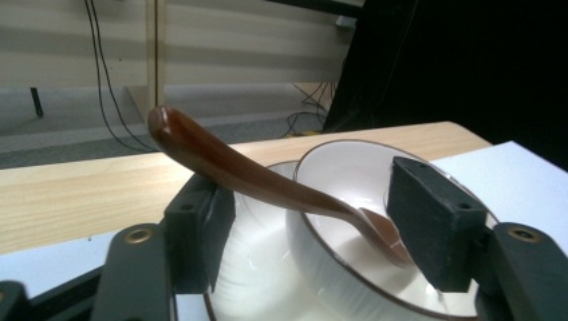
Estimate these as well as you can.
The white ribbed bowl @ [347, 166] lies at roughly 0.19 meters from the camera.
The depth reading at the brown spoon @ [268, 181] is 0.09 meters.
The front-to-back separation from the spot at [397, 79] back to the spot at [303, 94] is 0.85 meters.
